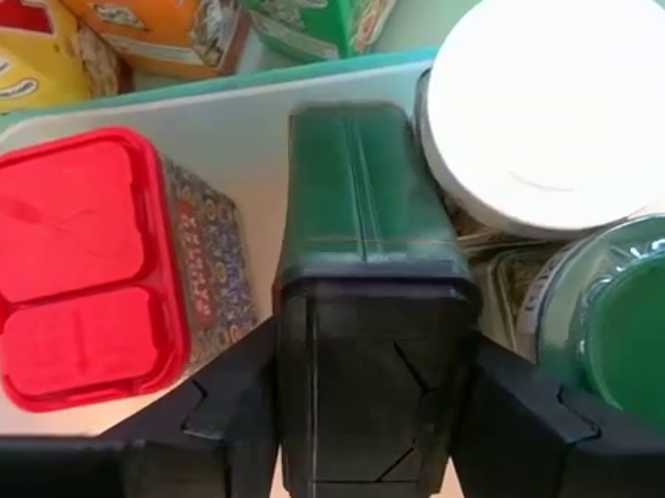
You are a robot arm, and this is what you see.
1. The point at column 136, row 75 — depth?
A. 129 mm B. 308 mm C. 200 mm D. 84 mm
C
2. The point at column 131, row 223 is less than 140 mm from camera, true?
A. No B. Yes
B
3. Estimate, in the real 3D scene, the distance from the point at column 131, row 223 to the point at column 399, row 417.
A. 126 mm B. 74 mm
B
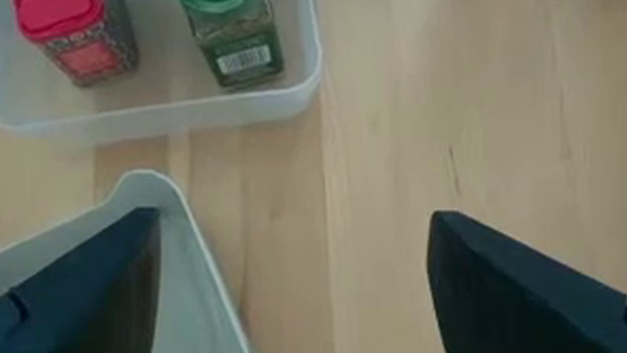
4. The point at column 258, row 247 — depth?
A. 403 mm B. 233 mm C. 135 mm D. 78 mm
A
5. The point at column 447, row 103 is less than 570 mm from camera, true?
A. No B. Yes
B
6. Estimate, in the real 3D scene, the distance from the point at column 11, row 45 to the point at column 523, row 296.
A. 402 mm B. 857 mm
A
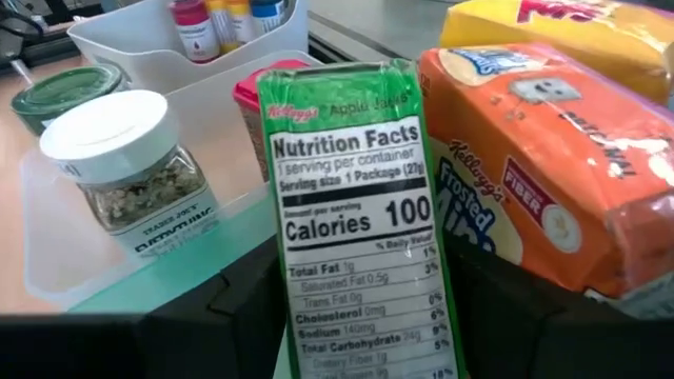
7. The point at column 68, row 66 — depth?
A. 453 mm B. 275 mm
A
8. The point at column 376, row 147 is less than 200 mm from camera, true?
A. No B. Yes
B
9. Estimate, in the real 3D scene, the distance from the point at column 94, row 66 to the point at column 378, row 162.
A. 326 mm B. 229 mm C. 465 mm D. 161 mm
D
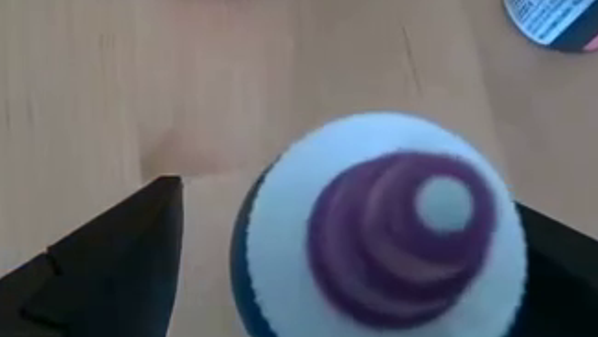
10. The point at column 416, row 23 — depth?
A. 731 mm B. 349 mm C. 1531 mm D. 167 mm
D
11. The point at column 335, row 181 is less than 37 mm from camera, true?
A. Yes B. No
B
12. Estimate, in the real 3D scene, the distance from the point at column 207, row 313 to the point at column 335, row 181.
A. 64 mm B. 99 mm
B
